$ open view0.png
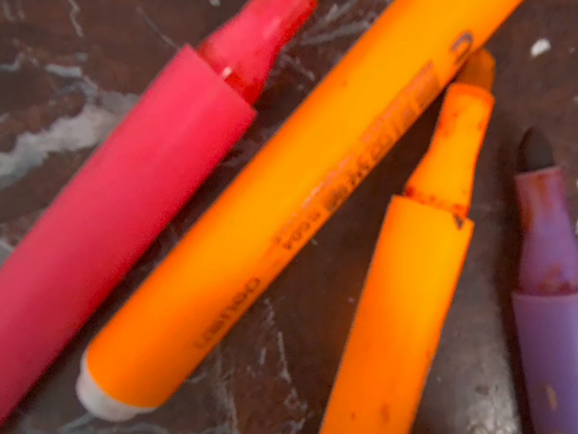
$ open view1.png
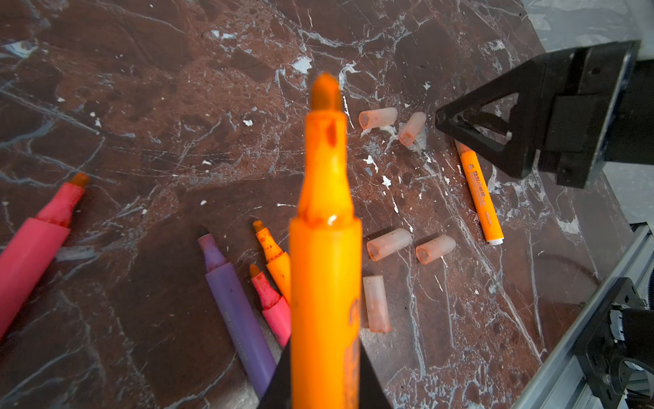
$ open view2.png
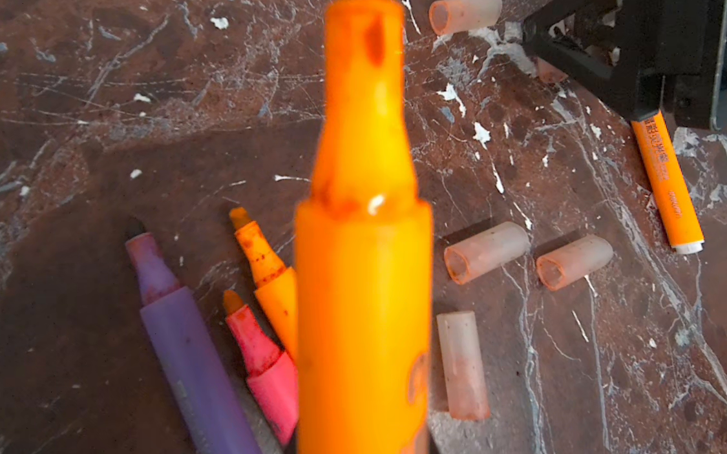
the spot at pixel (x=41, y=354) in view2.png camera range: 13.2 centimetres.
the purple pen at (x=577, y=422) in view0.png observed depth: 7.5 centimetres.
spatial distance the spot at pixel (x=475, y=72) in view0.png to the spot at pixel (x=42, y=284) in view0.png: 7.9 centimetres.
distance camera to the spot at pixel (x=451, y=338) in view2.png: 17.7 centimetres.
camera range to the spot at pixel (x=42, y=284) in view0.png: 8.9 centimetres.
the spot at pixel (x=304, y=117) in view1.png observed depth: 19.4 centimetres.
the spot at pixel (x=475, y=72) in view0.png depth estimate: 8.4 centimetres.
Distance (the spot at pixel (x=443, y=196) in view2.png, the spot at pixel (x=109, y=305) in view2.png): 13.3 centimetres.
